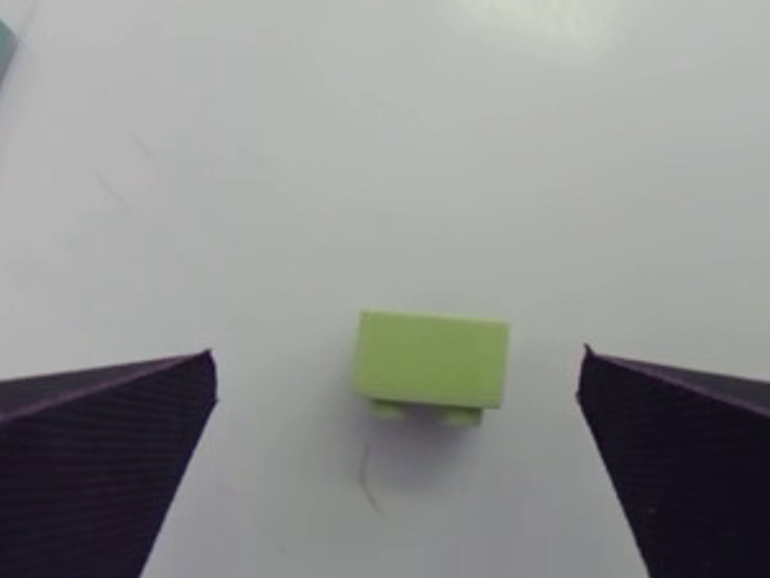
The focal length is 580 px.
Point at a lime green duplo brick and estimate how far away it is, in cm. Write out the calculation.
Location: (431, 361)
Edge pixels: (354, 361), (505, 376)
Size in the image = √((505 − 354)² + (376 − 361)²) = 152 px
Real size ≈ 3.2 cm
Distance = focal length × real size / size in the image = 580 × 3.2 / 152 = 12.2 cm
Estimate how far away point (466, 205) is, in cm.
16.0
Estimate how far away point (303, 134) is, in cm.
16.7
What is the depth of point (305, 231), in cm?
16.0
